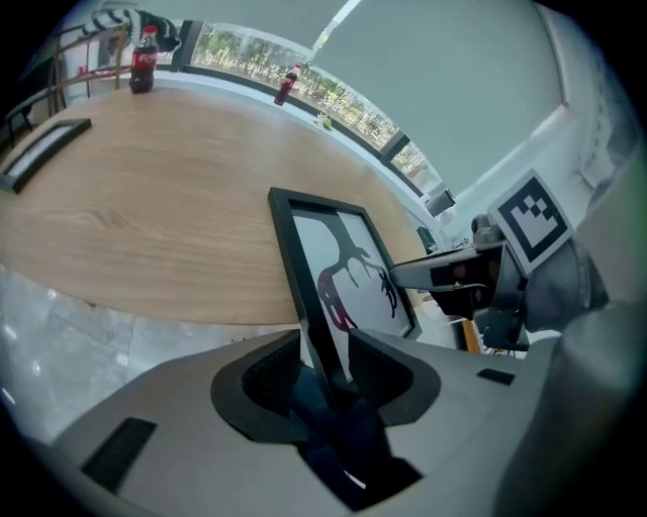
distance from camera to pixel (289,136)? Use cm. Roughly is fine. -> 27 cm
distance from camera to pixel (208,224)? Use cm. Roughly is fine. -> 10 cm
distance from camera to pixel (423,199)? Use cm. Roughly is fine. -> 141 cm
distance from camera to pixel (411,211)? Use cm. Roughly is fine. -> 132 cm
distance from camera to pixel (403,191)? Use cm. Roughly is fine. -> 113 cm
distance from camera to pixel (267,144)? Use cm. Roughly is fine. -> 20 cm
